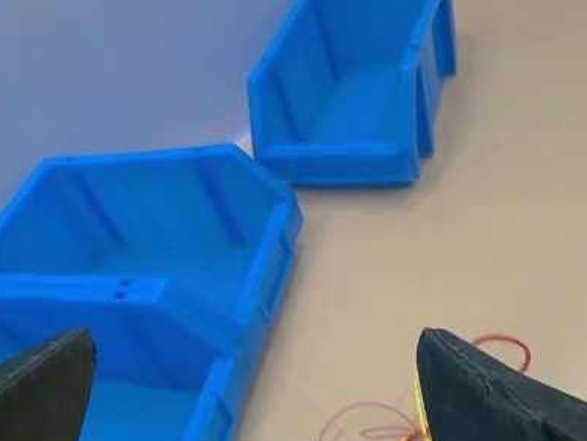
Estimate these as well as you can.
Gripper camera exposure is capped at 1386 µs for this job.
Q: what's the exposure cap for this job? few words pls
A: 1386 µs
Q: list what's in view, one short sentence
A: Blue plastic bins, some thin red wire with a bit of yellow, a tan surface, a pale wall-like backdrop and two dark gripper fingers.
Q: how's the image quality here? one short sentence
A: The image is a bit soft and low-res, but evenly lit.
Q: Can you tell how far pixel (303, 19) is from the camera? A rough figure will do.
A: 25 in, roughly.
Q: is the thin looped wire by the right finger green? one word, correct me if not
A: Red
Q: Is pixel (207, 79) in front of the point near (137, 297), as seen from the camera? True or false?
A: False
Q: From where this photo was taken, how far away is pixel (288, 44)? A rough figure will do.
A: It's about 23 in away.
